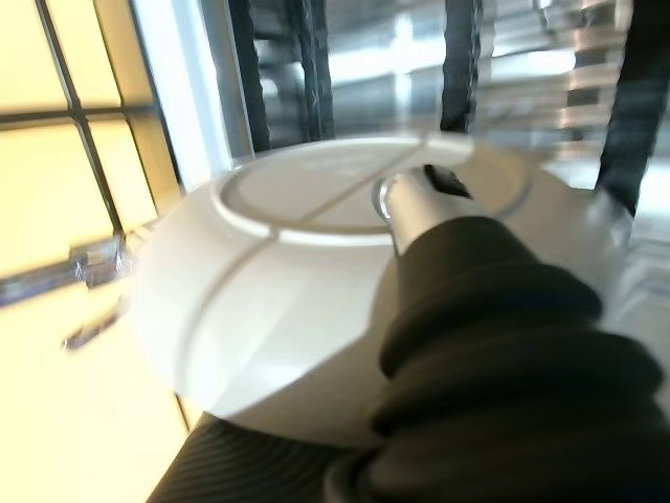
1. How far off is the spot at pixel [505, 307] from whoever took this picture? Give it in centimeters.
5.3
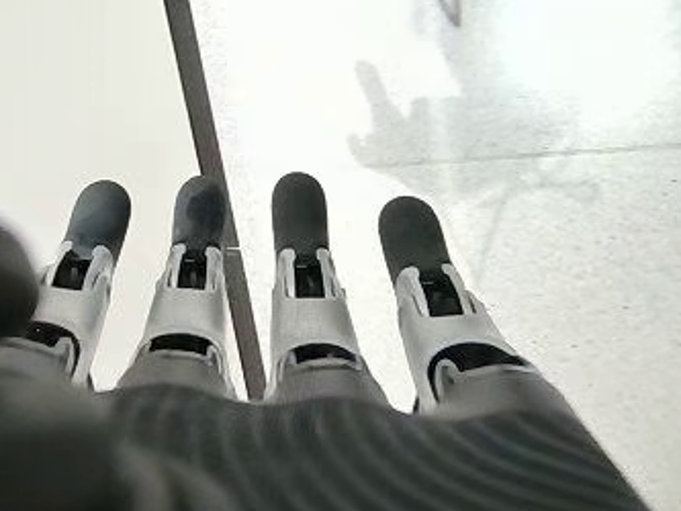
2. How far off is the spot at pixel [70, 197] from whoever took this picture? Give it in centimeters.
39.7
